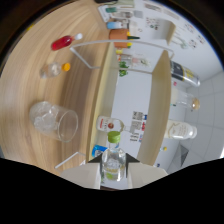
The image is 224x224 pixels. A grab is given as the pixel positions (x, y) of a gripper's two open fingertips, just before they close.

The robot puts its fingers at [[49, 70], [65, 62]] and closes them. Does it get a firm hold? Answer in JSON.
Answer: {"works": true}

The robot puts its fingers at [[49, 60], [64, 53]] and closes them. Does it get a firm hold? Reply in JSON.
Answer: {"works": false, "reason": "misses"}

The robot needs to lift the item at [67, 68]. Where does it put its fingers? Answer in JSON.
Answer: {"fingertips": [[53, 76], [63, 61]]}

